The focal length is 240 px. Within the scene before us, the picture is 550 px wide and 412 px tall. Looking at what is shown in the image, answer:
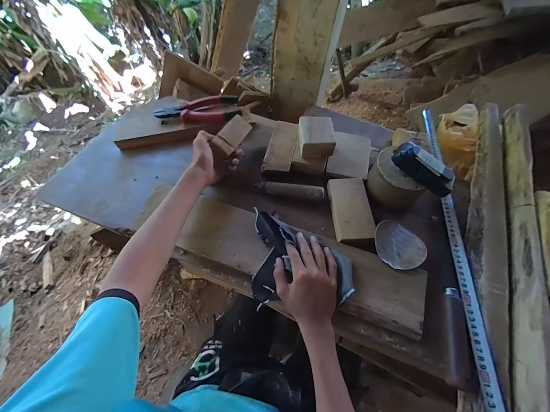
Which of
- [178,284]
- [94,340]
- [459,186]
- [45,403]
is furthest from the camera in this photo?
[178,284]

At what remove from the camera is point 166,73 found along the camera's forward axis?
62.4 centimetres

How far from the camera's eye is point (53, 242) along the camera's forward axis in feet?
6.460

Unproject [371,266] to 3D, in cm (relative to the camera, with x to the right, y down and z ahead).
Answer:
(15.6, 9.7, 38.9)

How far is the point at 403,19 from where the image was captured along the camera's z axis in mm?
1611

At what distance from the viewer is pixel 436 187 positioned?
15.82 inches

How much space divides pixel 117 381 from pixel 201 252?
198 mm

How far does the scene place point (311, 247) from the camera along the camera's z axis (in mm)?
394

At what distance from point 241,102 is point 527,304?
74.3 cm

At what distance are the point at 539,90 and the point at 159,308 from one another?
7.610 ft

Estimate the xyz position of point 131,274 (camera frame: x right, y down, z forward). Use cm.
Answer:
(-18.0, 8.6, 30.2)

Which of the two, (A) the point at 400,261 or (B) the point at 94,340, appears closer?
(B) the point at 94,340

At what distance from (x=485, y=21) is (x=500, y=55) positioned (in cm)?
42.9

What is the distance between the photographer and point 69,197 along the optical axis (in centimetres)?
46.4

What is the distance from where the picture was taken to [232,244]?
411 millimetres

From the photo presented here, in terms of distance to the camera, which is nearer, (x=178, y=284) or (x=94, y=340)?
(x=94, y=340)

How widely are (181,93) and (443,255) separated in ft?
2.334

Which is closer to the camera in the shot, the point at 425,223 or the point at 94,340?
the point at 94,340

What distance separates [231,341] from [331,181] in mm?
387

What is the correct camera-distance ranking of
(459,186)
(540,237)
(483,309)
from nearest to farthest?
1. (483,309)
2. (540,237)
3. (459,186)

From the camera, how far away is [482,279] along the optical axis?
37.8 cm

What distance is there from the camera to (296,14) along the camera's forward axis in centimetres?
58.0

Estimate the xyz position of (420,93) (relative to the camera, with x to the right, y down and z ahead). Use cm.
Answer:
(105.7, -81.8, 175.0)
